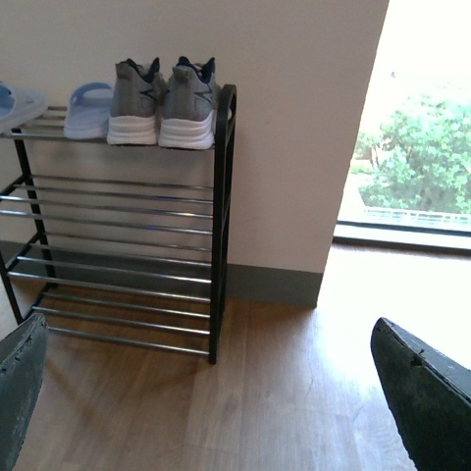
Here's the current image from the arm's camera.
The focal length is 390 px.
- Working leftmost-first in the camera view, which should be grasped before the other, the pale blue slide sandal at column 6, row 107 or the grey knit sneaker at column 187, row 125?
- The pale blue slide sandal.
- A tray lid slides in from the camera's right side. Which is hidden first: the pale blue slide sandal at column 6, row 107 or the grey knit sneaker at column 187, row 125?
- The grey knit sneaker.
